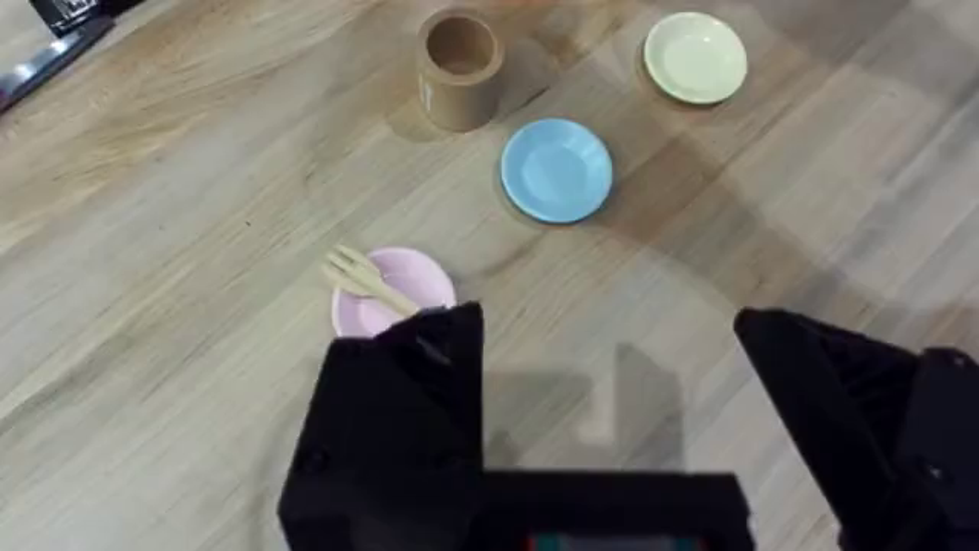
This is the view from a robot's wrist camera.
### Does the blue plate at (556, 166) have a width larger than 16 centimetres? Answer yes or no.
no

